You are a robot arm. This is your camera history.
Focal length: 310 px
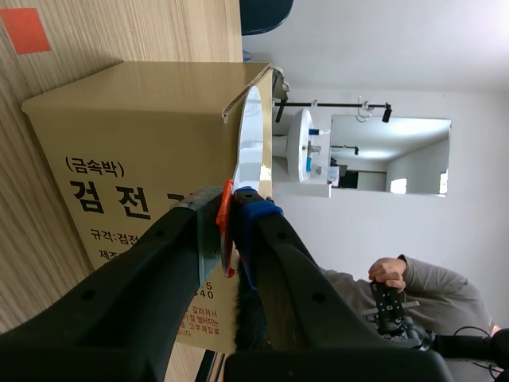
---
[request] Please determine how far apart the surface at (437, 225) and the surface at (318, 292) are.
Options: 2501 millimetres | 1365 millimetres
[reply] 2501 millimetres
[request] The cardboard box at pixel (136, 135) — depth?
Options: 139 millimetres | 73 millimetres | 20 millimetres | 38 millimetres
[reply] 139 millimetres
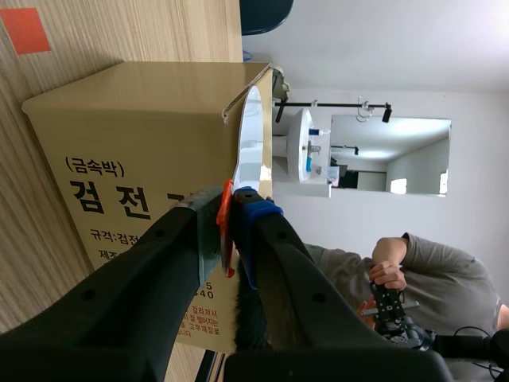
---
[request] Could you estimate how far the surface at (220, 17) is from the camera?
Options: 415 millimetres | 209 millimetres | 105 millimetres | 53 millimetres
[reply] 415 millimetres
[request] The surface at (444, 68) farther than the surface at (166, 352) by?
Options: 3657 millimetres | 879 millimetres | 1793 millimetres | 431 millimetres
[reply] 1793 millimetres
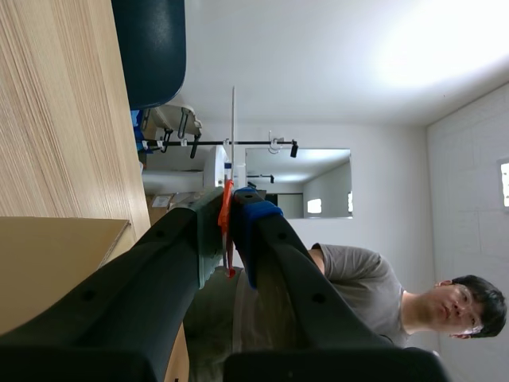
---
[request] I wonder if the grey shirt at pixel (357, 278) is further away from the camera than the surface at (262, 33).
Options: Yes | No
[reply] No
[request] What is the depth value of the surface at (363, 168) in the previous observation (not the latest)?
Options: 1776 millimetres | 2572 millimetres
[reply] 2572 millimetres
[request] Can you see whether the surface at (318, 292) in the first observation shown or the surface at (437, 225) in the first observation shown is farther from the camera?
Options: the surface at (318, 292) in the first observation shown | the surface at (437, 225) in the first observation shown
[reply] the surface at (437, 225) in the first observation shown
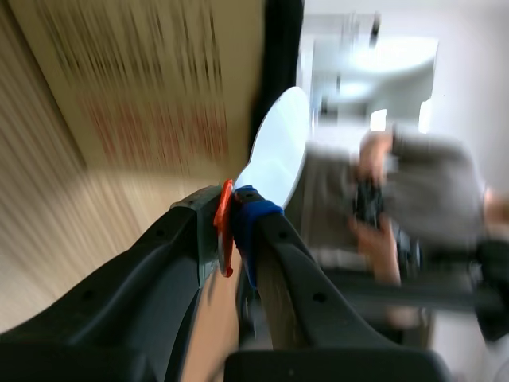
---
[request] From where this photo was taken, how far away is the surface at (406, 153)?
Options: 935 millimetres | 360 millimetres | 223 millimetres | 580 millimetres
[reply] 935 millimetres
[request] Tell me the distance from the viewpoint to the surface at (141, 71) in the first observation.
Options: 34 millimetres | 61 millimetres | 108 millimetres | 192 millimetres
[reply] 192 millimetres
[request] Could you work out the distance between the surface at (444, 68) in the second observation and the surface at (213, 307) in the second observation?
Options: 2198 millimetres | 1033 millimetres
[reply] 2198 millimetres
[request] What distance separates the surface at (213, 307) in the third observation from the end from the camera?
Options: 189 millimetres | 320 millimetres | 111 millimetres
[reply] 189 millimetres
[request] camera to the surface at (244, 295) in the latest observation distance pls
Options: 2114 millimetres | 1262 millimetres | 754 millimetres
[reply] 754 millimetres
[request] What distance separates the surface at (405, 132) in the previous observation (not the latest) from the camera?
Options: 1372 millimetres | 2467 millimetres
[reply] 2467 millimetres
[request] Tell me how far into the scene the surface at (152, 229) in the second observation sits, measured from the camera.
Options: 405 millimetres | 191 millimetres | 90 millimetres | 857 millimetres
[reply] 90 millimetres
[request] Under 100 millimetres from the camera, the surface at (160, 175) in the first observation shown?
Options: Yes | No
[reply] No
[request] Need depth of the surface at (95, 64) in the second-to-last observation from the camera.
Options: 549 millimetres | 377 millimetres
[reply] 377 millimetres
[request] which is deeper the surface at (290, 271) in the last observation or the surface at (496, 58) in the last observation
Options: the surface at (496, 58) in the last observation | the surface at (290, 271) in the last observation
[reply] the surface at (496, 58) in the last observation
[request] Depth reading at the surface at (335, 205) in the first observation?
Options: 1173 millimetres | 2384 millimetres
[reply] 2384 millimetres
